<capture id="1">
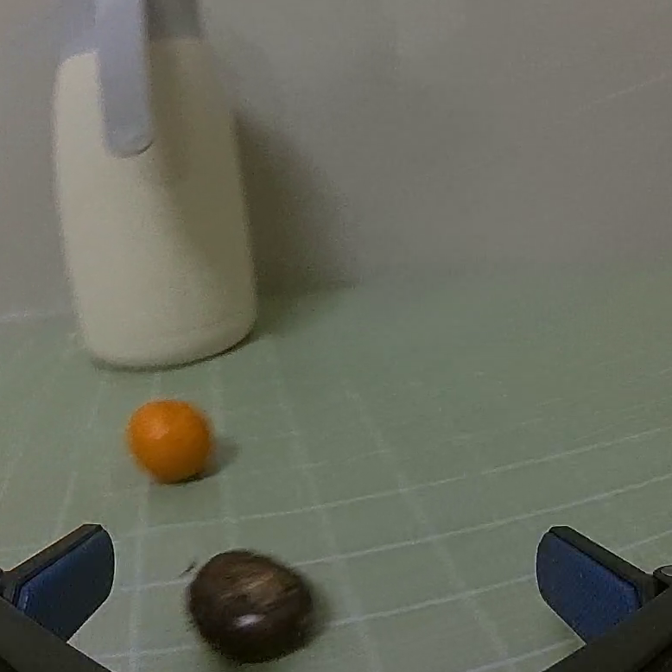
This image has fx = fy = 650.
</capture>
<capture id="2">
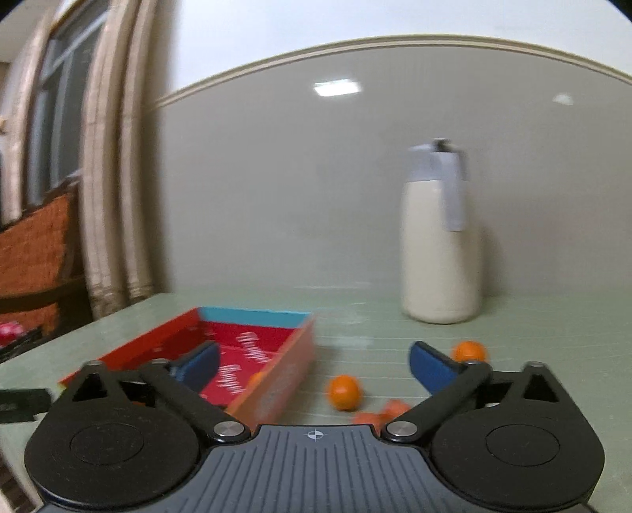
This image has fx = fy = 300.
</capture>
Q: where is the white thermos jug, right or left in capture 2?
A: right
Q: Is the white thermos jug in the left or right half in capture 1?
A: left
